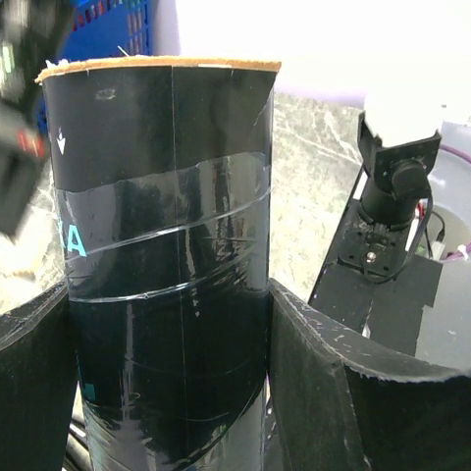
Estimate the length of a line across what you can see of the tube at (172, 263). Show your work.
Actual size: about 5.7 cm
Edge pixels: (66, 263), (268, 263)
Apparent size = 268 - 66 = 202 px
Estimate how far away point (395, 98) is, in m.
0.359
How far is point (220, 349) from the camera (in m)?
0.106
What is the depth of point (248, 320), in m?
0.110
